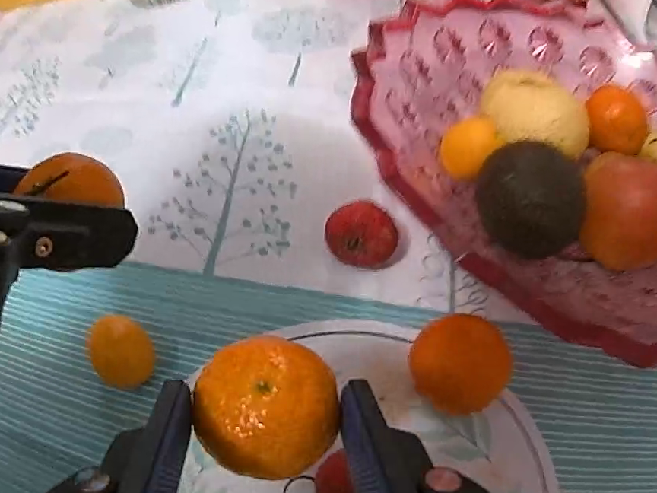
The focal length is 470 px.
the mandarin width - 3.6 cm
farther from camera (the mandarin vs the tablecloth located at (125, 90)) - The tablecloth
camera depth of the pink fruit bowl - 25.3 cm
